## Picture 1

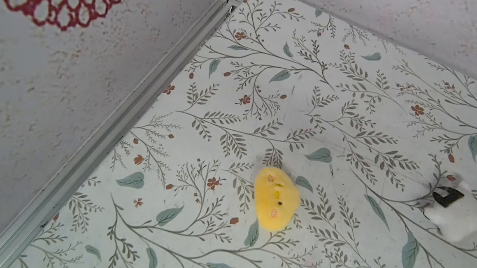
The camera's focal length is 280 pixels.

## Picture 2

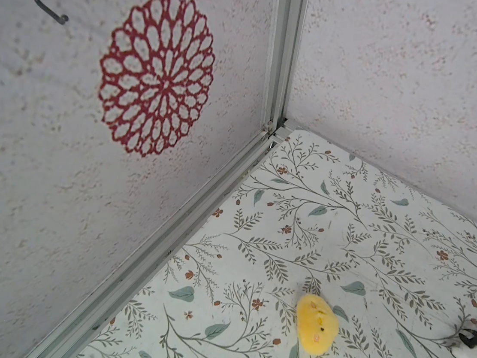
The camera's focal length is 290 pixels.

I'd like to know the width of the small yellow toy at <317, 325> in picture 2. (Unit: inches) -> 1.9
